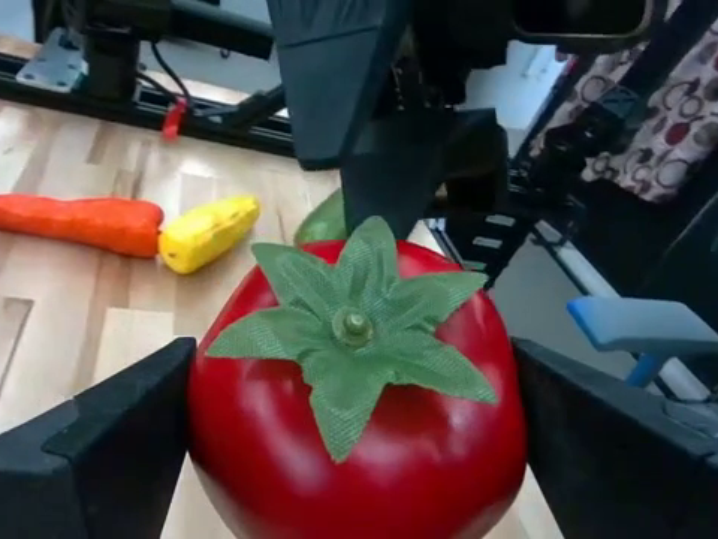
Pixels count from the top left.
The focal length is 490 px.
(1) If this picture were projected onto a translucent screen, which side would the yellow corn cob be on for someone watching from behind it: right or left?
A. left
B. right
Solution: B
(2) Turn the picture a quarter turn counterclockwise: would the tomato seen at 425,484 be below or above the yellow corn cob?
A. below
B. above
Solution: B
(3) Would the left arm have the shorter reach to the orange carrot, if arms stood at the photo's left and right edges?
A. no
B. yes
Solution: B
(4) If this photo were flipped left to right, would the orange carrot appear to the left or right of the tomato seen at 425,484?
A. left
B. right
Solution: B
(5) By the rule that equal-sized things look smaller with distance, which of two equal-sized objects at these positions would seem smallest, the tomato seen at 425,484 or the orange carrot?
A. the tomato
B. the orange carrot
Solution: B
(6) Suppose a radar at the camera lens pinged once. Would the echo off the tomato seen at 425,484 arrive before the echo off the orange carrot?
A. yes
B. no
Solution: A
